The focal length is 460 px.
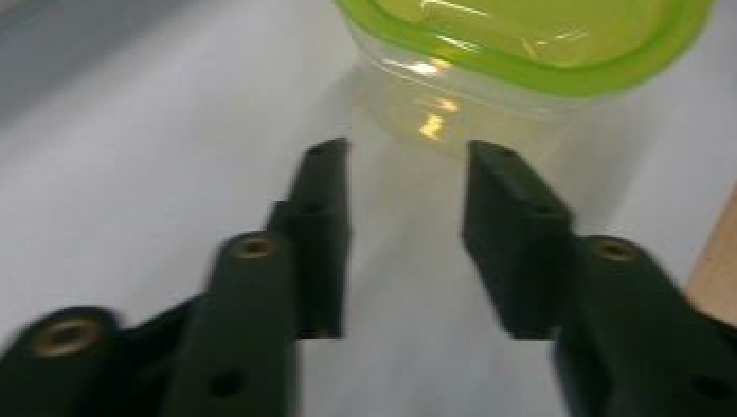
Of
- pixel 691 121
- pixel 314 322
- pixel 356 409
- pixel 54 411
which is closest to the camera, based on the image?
pixel 54 411

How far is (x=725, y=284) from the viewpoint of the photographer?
0.152 metres

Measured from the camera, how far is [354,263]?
0.146 metres

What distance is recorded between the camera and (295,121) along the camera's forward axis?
0.546ft

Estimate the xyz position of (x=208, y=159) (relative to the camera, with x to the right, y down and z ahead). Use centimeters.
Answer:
(-5.5, -1.7, 15.8)

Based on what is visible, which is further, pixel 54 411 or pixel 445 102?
pixel 445 102

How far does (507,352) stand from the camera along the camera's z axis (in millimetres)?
136

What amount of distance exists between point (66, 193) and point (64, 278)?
29 millimetres

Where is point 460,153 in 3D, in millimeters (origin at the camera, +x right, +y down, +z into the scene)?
(33, -20, 165)

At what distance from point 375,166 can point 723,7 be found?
18.3cm

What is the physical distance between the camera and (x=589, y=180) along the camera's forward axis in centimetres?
16.3

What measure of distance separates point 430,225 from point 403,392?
0.171ft

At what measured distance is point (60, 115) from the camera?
0.534 ft

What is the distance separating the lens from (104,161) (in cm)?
15.6

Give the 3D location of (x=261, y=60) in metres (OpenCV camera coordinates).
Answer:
(-0.042, -0.058, 0.178)

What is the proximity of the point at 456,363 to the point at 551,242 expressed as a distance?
2.66 inches

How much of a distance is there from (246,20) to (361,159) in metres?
0.080

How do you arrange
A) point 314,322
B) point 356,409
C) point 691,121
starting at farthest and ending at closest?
point 691,121 → point 356,409 → point 314,322

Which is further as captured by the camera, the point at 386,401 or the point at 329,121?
the point at 329,121

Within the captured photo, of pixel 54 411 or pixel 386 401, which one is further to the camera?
pixel 386 401

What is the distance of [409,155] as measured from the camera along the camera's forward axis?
0.535 ft

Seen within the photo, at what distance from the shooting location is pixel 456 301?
0.466 feet
